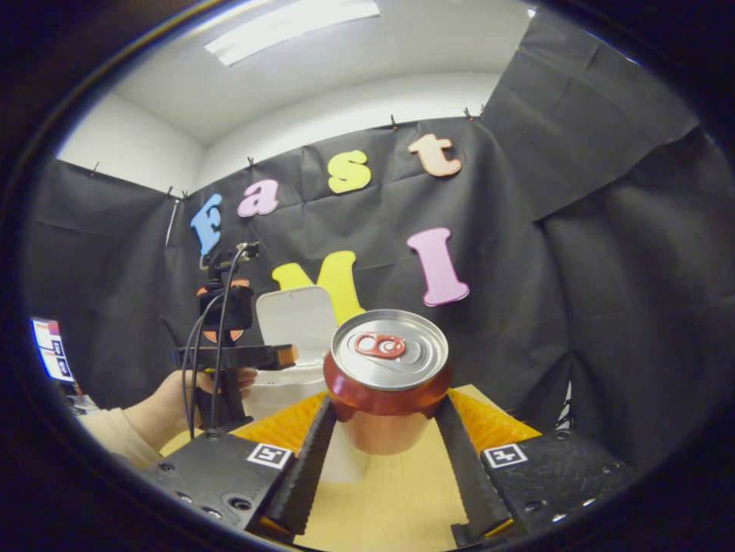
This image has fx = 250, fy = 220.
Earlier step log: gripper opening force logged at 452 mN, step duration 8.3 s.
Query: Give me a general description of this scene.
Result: A gripper with black and orange jaws holds a red and silver drink can above a light wooden surface. To the left, a person's hand holds another black device with cables, near an open white container. Black cloth with colourful letters hangs on the walls behind.
Query: Which of point x=294, y=262 or point x=494, y=336 is the shorter distance from the camera?
Result: Point x=494, y=336.
Query: How far into the scene is the held pop can at x=387, y=376, counting from the camera? A rough figure will do.
Result: Around 94 mm.
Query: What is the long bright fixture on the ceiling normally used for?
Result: Lighting the room.
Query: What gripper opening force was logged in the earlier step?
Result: 452 mN
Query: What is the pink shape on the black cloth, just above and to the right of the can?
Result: It is a pink letter I.
